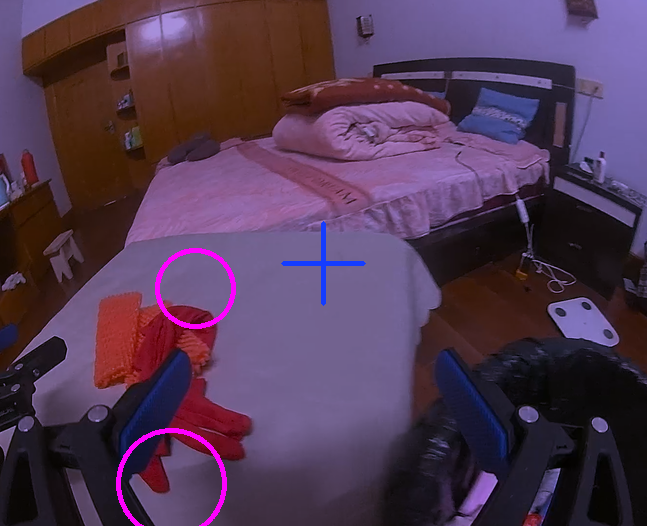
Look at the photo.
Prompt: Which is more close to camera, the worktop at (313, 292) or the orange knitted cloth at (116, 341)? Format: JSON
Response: {"result": "orange knitted cloth"}

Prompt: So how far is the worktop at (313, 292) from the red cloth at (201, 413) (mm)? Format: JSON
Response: {"result_mm": 203}

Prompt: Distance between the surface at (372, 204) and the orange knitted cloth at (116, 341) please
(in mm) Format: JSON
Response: {"result_mm": 741}

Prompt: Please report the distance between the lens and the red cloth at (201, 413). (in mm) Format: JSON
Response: {"result_mm": 210}

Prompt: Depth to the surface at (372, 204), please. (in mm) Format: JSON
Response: {"result_mm": 854}

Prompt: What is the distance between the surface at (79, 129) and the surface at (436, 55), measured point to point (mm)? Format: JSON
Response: {"result_mm": 3823}

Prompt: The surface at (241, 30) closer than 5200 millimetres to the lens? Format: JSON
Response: {"result": true}

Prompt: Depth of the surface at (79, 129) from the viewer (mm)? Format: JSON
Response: {"result_mm": 2386}

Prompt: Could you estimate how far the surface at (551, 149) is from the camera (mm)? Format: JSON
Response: {"result_mm": 1199}

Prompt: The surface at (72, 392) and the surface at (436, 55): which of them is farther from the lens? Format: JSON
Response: {"result": "surface at (436, 55)"}

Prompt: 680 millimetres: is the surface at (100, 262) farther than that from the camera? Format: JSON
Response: {"result": true}

